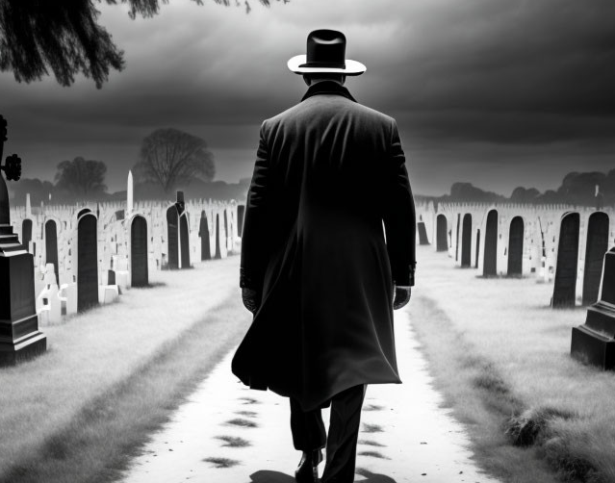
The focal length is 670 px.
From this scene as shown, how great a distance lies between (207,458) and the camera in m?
3.81

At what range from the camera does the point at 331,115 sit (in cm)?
306

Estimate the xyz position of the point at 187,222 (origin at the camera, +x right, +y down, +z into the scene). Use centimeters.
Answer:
(-269, -42, 1484)

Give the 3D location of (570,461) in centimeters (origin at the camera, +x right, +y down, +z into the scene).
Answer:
(139, 117, 366)

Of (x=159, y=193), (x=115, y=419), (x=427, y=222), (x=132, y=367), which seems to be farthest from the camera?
(x=159, y=193)

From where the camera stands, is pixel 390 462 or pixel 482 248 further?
pixel 482 248

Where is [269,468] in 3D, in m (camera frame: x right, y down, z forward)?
(-0.21, 1.24, 3.69)

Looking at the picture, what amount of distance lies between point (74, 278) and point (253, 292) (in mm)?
5849

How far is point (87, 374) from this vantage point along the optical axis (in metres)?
5.42

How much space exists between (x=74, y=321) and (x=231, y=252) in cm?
1152

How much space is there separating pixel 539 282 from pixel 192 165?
35855 mm

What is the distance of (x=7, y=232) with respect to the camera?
19.9 ft

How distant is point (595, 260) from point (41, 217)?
14988mm

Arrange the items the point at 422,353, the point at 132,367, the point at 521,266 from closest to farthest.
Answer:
the point at 132,367
the point at 422,353
the point at 521,266

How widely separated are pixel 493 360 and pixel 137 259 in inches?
251

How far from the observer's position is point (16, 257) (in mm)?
5969

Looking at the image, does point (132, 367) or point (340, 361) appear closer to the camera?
point (340, 361)

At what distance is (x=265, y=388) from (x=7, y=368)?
136 inches

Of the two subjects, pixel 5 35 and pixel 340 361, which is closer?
pixel 340 361

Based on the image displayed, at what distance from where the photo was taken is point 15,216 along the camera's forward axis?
21.0 metres

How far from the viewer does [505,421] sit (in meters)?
4.49

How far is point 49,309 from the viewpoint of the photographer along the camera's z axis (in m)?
7.59

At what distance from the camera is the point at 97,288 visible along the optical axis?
864cm
